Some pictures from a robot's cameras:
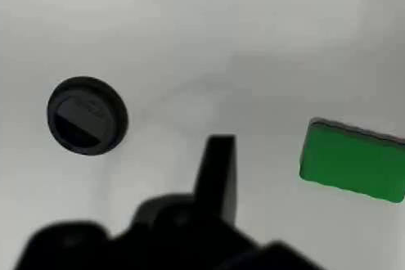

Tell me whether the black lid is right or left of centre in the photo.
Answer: left
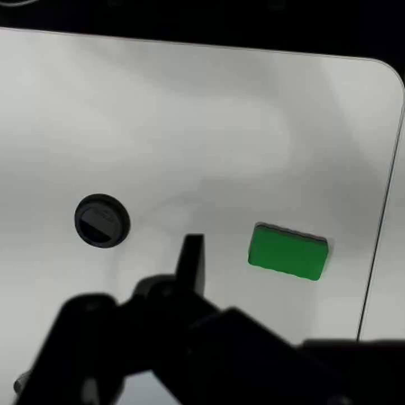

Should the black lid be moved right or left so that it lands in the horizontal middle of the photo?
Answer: right
